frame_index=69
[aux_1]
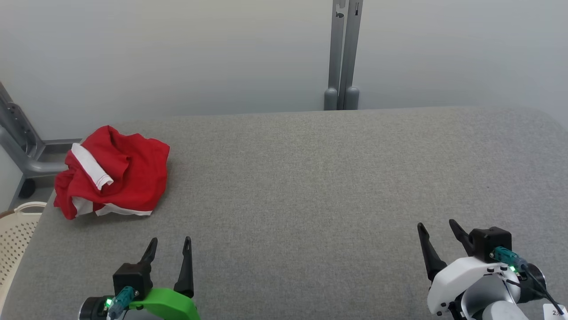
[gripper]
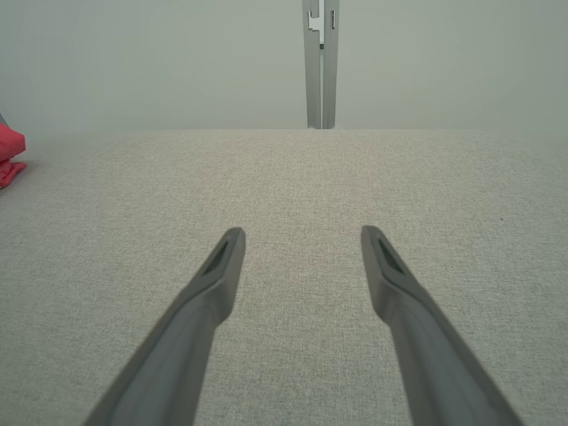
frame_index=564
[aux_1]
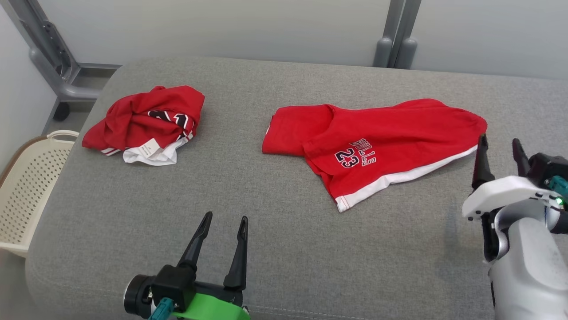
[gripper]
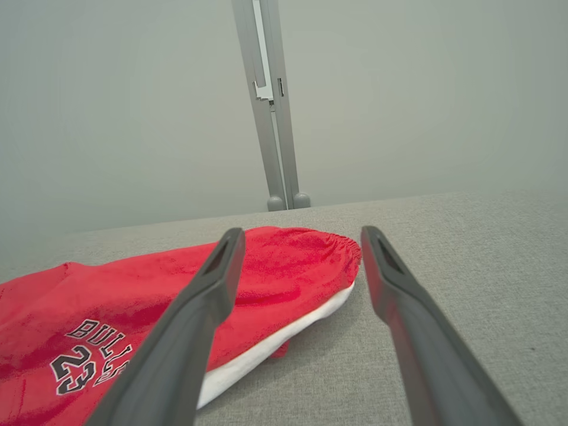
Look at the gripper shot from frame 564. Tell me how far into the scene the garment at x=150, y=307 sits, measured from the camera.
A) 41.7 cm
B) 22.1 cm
B

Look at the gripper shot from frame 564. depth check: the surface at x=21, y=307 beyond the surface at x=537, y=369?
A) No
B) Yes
B

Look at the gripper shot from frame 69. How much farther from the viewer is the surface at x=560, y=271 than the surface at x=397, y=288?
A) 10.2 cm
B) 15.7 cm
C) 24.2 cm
B

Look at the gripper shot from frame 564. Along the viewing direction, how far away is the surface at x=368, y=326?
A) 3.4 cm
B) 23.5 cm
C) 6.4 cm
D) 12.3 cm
B

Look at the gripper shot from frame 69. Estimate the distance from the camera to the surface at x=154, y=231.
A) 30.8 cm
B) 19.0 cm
A

